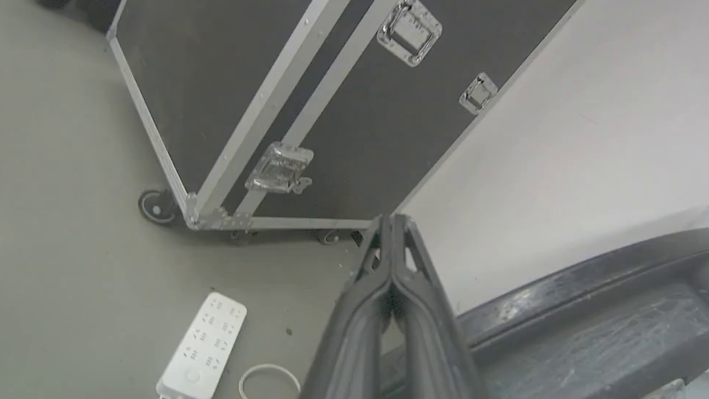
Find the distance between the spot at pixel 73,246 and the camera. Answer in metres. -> 0.819 metres.
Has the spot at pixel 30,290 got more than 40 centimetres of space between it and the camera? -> Yep.
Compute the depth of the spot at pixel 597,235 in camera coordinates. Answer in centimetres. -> 90.3 centimetres.
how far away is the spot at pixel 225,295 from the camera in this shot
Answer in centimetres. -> 92.6 centimetres.
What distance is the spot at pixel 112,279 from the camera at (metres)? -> 0.806 metres.
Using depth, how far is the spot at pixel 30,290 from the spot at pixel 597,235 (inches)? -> 50.5 inches.
